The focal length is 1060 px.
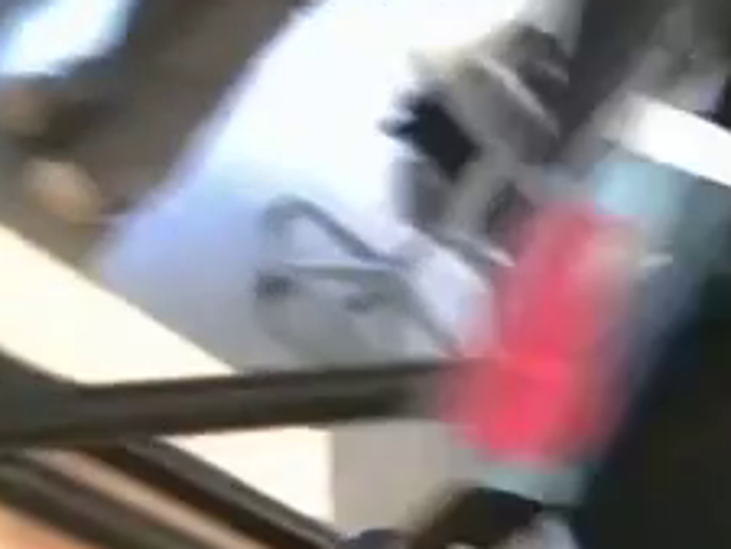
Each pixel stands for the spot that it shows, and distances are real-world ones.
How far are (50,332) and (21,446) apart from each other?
13.6 cm

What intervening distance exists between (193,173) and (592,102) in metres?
2.643

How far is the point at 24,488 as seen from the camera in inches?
19.10

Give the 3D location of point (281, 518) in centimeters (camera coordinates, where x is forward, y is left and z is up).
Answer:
(57.9, 4.5, -13.3)

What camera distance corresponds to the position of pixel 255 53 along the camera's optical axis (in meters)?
2.230

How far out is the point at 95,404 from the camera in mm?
465

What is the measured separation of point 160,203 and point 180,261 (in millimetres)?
168

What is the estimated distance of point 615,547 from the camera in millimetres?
2556

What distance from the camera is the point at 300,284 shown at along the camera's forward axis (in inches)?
105.48

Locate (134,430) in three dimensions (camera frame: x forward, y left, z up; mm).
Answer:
(465, 96, -67)

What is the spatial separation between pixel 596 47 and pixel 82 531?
1.354ft

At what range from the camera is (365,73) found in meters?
2.999

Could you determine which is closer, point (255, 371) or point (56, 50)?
point (255, 371)

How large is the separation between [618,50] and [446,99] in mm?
2452

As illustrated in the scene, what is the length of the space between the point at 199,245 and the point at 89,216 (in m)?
0.281

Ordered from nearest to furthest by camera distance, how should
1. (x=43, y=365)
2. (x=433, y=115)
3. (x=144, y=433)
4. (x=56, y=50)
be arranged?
1. (x=144, y=433)
2. (x=43, y=365)
3. (x=56, y=50)
4. (x=433, y=115)

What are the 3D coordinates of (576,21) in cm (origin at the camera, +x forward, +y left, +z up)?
(14.8, -3.0, 3.5)

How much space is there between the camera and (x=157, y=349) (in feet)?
2.149

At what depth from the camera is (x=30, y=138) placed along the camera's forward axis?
2.381m

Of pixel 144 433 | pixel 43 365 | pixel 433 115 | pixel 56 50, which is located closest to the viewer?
pixel 144 433

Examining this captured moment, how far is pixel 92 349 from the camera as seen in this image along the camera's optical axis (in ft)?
2.003

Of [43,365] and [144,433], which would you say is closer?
[144,433]
